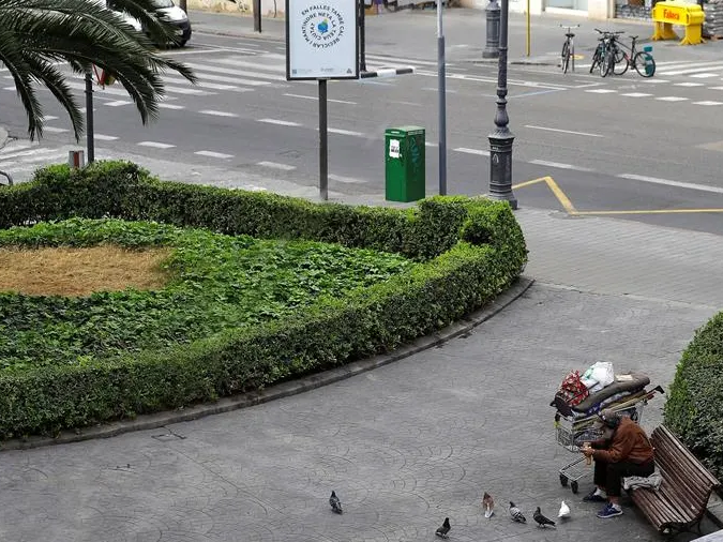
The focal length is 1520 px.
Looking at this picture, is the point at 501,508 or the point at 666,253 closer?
the point at 501,508

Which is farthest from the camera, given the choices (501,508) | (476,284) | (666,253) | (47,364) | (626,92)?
(626,92)

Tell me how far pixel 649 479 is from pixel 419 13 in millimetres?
43337

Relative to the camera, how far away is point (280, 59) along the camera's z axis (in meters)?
42.2

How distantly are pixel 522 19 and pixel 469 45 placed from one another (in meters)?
6.29

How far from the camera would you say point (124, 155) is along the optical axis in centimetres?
2851

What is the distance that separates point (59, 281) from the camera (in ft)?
57.8

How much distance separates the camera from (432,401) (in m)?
14.3

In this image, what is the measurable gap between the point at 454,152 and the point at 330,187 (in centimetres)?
350

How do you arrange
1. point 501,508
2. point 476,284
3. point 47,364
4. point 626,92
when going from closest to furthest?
point 501,508 < point 47,364 < point 476,284 < point 626,92

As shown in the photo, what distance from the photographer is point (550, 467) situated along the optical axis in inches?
498

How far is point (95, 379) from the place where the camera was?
43.8 feet

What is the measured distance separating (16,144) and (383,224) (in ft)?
44.1

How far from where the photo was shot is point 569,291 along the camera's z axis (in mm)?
18277

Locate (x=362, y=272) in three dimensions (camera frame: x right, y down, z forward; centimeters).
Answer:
(1, 2, 1786)

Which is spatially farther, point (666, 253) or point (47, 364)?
point (666, 253)

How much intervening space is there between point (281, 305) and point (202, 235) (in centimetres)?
380

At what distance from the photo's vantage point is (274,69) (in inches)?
1582

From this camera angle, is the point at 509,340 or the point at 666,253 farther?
the point at 666,253

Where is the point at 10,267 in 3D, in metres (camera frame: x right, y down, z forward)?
(-4.21, -0.04, 18.32)

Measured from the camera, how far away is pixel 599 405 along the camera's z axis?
1216cm

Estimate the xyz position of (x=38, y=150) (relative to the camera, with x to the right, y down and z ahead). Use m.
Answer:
(-6.26, -2.33, 29.55)

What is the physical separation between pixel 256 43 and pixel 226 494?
35925 millimetres
